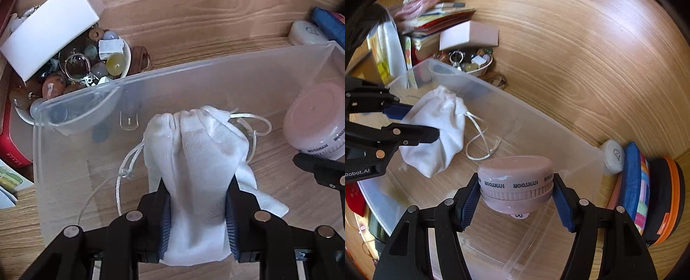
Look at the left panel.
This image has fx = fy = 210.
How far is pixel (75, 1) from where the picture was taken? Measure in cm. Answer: 9.8cm
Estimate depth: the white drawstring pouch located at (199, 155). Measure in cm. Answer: 9.8cm
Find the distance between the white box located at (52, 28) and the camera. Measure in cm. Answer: 10.4cm
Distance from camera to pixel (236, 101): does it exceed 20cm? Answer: no
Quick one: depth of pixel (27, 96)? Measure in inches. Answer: 5.1in
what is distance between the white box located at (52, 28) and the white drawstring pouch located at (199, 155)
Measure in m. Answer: 0.118m
